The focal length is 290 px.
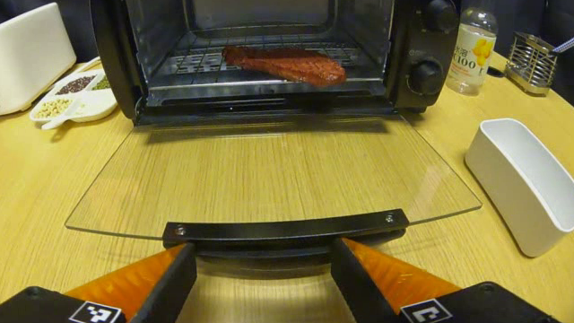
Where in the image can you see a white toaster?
(16, 58)

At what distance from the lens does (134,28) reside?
0.21 meters

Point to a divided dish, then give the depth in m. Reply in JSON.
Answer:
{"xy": [74, 104], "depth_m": 0.297}

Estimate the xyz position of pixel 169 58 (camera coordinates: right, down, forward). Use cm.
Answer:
(-14.2, -13.8, 30.3)

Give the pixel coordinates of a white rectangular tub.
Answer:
[526, 186]

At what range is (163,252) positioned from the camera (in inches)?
5.18

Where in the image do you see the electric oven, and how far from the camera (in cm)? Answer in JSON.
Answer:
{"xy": [278, 36], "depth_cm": 38.8}

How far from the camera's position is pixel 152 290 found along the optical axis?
0.10 m

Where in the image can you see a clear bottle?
(473, 38)

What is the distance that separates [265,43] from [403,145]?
0.824 ft

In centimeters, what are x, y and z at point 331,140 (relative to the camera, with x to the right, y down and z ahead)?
(4.2, -2.2, 27.0)

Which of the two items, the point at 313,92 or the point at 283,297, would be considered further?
the point at 313,92

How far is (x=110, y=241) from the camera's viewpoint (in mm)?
178

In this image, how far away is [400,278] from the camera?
0.348 ft

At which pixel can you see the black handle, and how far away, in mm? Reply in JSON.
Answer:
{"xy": [282, 230], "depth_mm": 150}

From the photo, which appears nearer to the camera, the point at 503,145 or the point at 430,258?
the point at 430,258

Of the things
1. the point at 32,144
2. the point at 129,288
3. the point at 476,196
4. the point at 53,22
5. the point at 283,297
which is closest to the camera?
the point at 129,288

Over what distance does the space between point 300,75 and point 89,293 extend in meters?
0.23

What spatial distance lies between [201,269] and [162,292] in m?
0.07

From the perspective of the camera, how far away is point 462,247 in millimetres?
175

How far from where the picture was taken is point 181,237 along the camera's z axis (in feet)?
0.48

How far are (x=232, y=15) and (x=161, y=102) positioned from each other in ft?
0.81

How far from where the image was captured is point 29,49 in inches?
10.97
